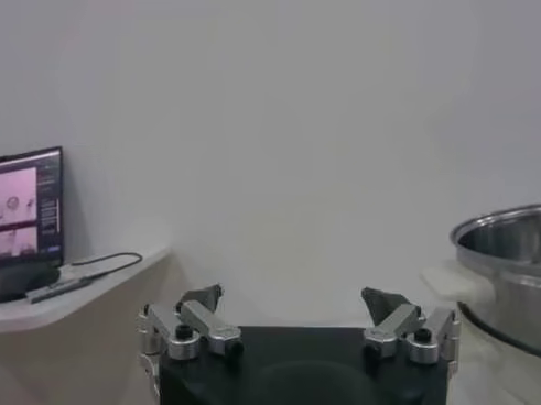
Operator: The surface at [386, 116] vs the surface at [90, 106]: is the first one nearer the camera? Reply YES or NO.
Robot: YES
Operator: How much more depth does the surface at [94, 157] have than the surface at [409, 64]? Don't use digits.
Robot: Fourteen centimetres
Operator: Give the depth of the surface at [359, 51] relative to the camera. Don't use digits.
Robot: Sixty-nine centimetres
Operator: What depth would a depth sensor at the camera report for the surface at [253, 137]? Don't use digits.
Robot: Seventy-four centimetres
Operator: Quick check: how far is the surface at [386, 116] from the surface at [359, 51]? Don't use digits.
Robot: Thirteen centimetres
